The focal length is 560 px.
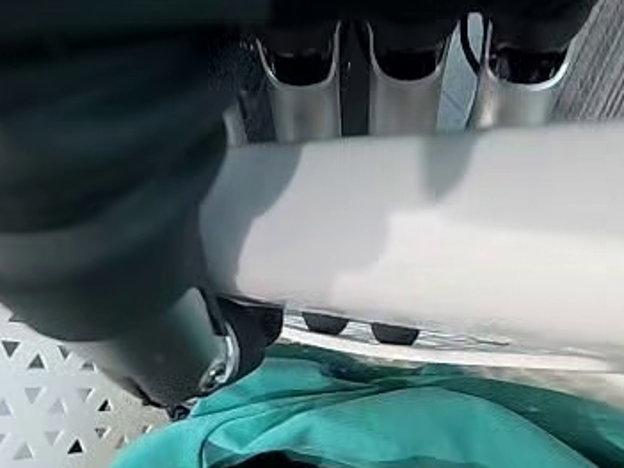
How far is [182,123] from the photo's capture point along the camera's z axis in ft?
0.217

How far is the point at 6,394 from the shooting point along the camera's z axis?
175 mm

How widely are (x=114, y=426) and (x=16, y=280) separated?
15.2 centimetres

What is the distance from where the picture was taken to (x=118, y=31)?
5.6 cm

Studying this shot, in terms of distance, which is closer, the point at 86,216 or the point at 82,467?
the point at 86,216

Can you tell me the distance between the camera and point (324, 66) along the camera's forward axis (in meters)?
0.109

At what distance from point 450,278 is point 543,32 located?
0.038 metres

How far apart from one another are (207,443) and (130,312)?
11.1 cm

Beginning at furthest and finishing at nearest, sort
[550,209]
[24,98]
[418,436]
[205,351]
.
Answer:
[418,436], [205,351], [550,209], [24,98]

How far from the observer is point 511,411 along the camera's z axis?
15.1cm

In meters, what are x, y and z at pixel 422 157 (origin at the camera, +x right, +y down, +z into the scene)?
(0.016, -0.011, 0.085)

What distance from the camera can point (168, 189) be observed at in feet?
0.231

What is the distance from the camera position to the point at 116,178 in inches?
2.51

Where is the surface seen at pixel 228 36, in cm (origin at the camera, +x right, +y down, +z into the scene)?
(-0.9, -2.1, 6.6)

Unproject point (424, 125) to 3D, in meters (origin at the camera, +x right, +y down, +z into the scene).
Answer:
(0.023, -0.022, 0.120)

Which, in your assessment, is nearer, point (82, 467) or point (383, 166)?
point (383, 166)

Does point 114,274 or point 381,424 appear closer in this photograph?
point 114,274

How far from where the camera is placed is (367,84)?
11.6cm

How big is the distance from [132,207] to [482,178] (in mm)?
46

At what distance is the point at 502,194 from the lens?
78 millimetres

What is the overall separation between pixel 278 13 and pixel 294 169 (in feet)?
0.087

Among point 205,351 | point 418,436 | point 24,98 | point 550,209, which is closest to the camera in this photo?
point 24,98

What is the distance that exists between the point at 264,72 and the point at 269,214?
2.7 centimetres
